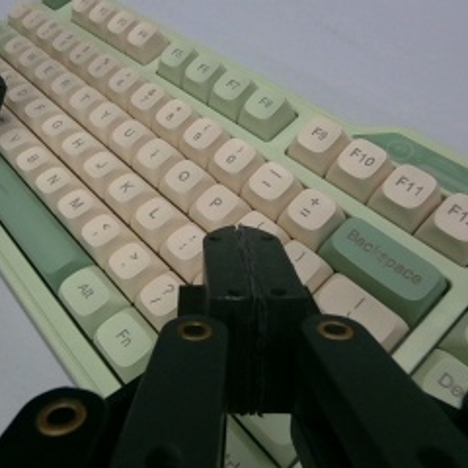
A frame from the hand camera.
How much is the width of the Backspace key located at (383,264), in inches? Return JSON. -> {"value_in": 0.7}
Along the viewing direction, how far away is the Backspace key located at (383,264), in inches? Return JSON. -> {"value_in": 5.1}
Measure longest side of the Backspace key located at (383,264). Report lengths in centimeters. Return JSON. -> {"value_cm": 3.5}
